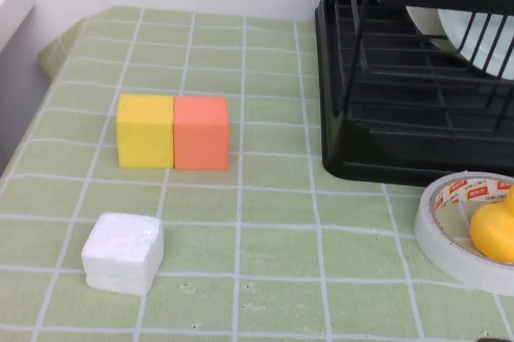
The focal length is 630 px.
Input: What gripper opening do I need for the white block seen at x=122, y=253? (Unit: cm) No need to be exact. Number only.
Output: 4
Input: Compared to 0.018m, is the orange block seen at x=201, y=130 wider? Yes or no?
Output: Yes
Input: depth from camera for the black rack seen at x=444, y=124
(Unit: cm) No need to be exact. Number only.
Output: 45
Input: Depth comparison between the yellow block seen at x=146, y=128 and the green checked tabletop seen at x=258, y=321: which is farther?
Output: yellow block
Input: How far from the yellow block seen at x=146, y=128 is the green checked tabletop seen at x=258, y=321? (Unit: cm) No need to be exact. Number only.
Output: 15
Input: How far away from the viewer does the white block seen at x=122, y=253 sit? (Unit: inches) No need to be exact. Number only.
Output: 13
